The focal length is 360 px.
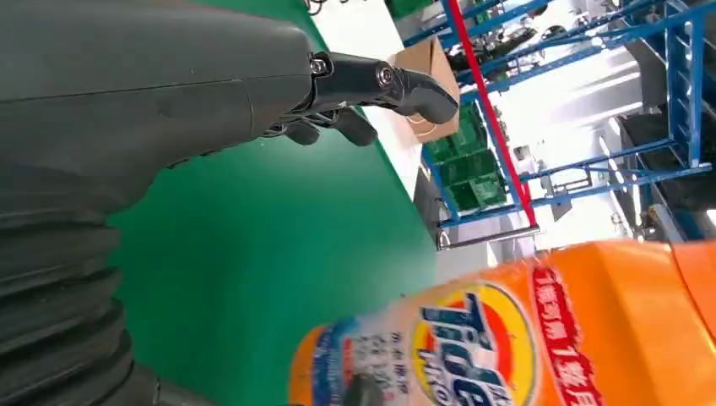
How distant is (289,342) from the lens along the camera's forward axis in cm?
43.3

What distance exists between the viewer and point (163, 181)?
0.35m

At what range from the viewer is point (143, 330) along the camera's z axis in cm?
29.5

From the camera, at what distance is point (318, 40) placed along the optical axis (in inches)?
26.19

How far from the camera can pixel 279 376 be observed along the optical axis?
40.7 centimetres
